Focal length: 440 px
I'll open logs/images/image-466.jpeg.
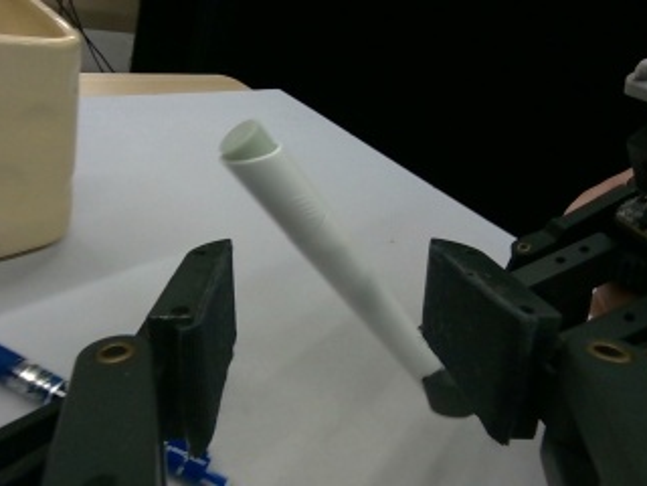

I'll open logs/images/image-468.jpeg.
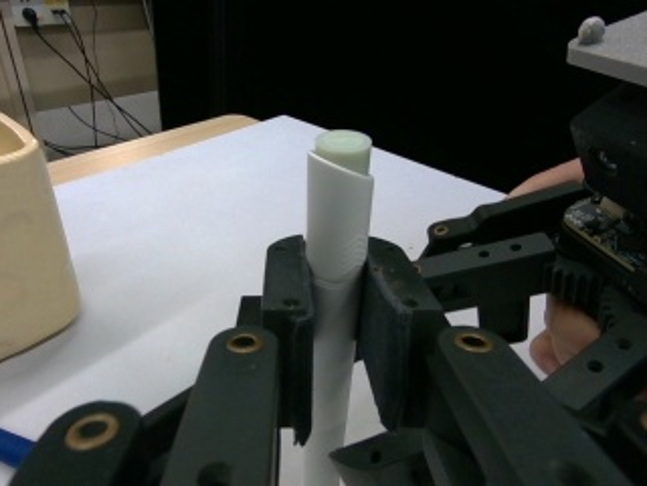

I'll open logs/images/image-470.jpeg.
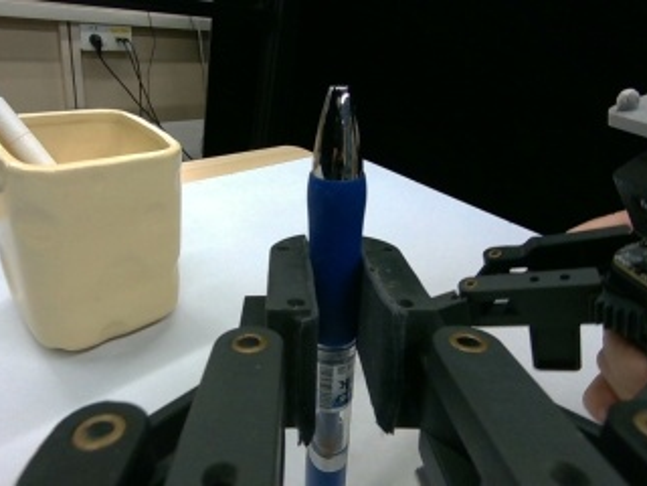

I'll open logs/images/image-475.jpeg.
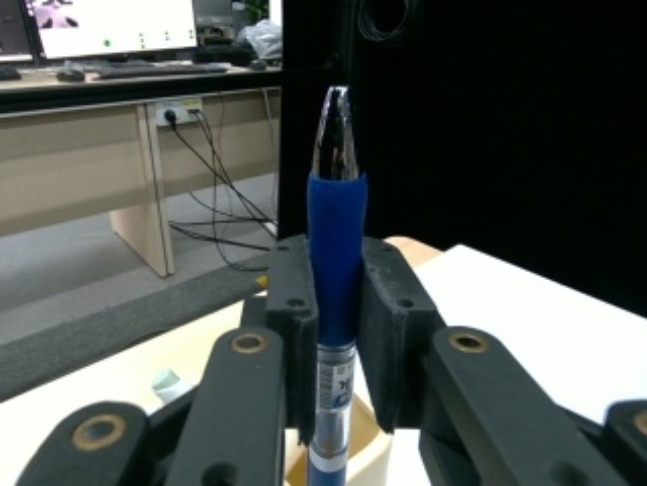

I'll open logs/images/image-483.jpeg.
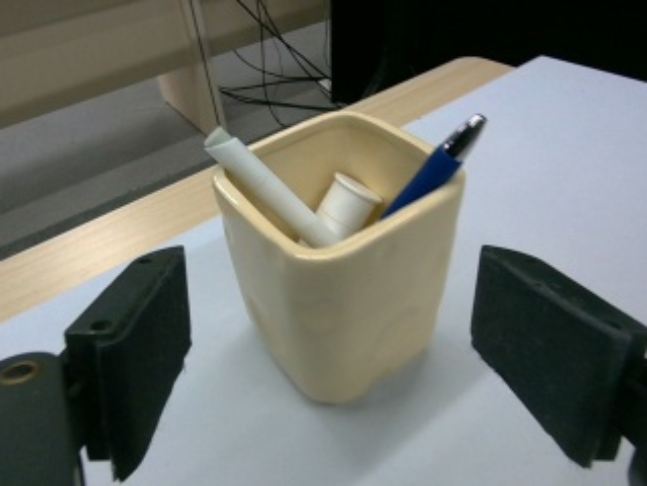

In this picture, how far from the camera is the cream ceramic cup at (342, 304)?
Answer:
about 6.4 inches
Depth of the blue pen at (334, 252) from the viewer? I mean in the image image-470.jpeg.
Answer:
about 3.7 inches
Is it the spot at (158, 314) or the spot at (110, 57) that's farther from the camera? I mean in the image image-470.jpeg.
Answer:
the spot at (110, 57)
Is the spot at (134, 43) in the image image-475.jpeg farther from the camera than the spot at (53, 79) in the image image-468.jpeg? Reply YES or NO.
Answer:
YES
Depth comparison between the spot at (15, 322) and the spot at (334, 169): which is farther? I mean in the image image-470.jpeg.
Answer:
the spot at (15, 322)
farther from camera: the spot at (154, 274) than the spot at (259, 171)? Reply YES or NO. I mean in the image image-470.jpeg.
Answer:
NO
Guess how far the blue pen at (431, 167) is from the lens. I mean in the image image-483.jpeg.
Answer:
about 6.5 inches
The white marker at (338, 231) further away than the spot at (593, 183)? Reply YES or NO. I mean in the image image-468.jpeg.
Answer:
NO
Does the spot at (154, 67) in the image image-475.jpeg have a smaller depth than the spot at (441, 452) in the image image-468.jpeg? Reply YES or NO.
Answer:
NO
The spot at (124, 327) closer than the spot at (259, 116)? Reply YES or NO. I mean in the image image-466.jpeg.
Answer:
YES
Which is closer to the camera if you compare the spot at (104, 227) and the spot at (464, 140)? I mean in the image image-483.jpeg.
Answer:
the spot at (464, 140)
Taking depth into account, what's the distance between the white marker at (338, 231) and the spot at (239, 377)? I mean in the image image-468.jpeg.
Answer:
about 1.5 inches
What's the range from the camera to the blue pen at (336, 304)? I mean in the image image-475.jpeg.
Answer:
about 3.9 inches
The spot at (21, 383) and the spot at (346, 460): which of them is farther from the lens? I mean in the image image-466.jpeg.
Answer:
the spot at (346, 460)
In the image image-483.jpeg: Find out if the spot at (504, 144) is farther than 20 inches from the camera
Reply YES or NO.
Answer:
NO
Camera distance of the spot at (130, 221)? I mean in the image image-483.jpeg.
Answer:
about 14.8 inches
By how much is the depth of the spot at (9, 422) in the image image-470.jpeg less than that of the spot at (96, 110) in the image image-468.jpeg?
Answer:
57.9 inches
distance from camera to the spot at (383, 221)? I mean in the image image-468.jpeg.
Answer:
about 15.4 inches
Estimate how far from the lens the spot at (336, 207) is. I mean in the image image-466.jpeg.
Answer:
about 15.2 inches
